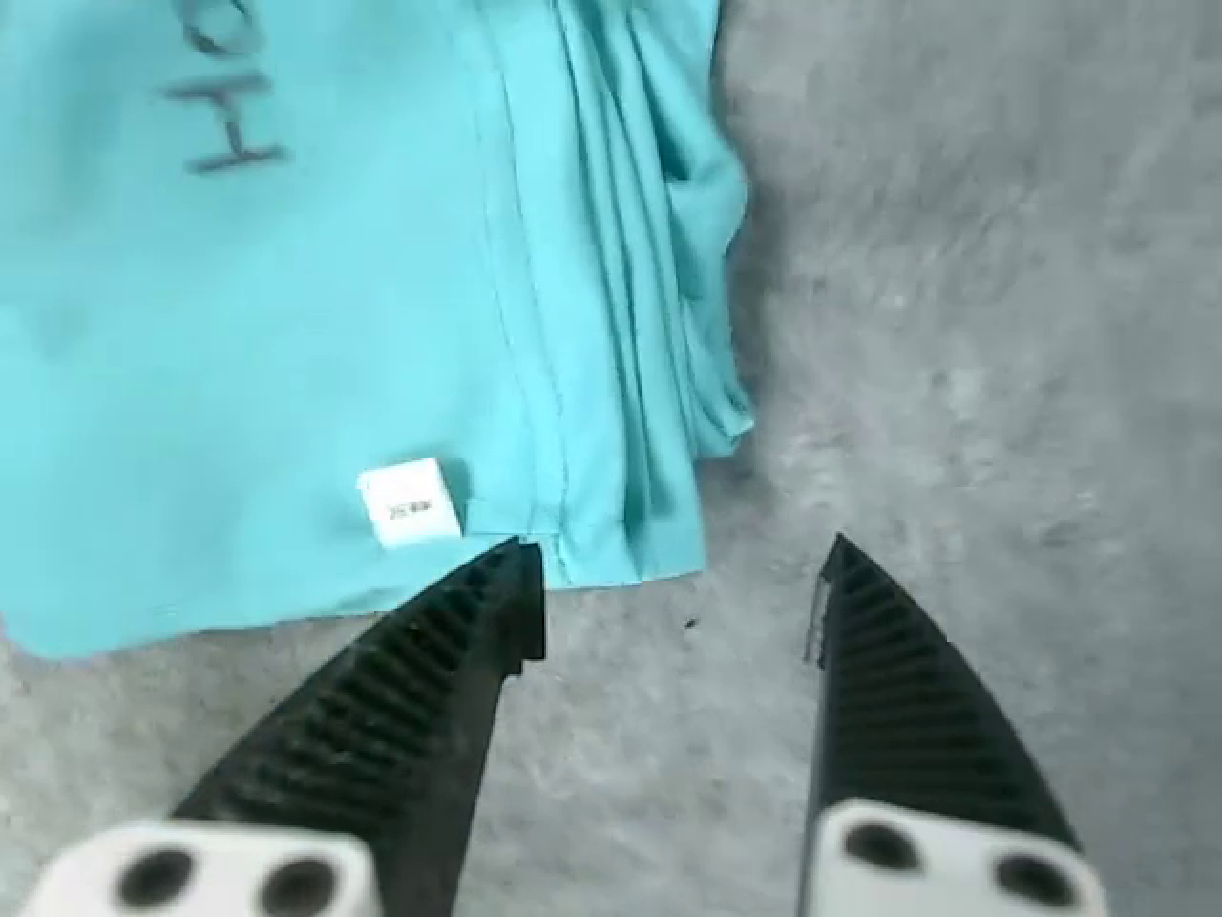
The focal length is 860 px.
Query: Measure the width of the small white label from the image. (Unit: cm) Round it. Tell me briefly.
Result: Maybe 2cm.
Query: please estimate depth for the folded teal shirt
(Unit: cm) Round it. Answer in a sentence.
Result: The folded teal shirt sits about 17cm away.
